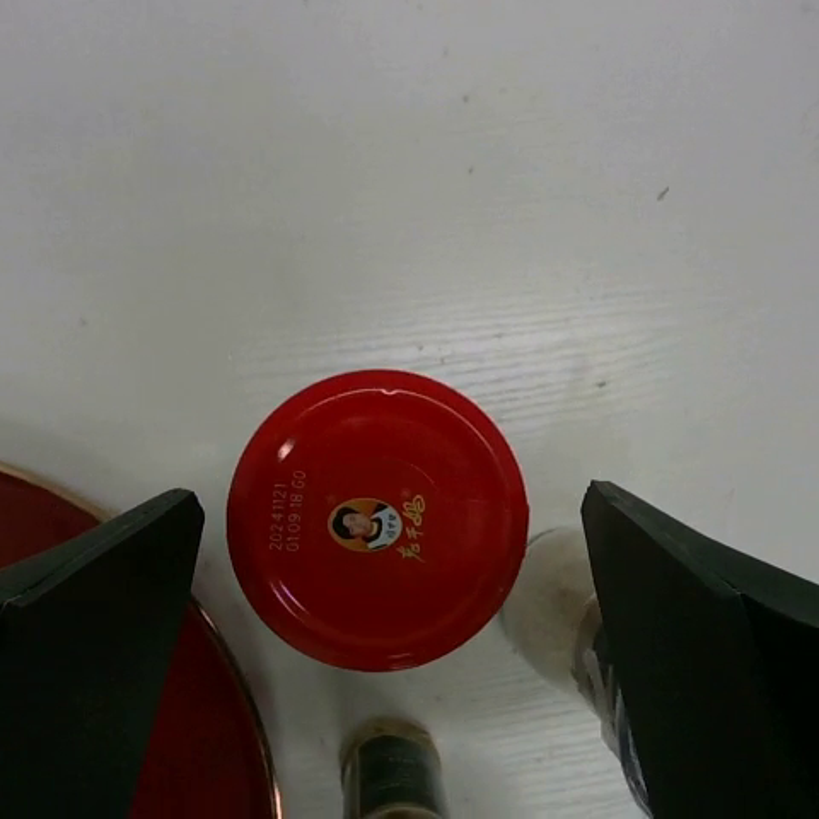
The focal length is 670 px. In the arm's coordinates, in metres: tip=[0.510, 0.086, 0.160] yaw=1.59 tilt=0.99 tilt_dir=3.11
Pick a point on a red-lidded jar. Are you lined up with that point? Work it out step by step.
Red-lidded jar: at (377, 502)
Going straight down, the gripper lands at: (390, 502)
Error right in the image ≈ -0.003 m
Error up in the image ≈ 0.000 m
Image right, in the arm's axes = (cos(yaw), sin(yaw)) = (cos(1.59), sin(1.59)) = (-0.019, 1.000)
Image up, in the arm's axes = (-sin(yaw), cos(yaw)) = (-1.000, -0.019)
Move = error right × image right + error up × image up = -0.003 × (-0.019, 1.000) + 0.000 × (-1.000, -0.019) = (0.000, -0.003) m
New position = tip + move = (0.510, 0.086) + (0.000, -0.003) = (0.510, 0.083) m
Distance to move = √(0.000² + (-0.003)²) = 0.003 m
Lined up (within 0.02 m)? 0.003 < 0.02, so yes
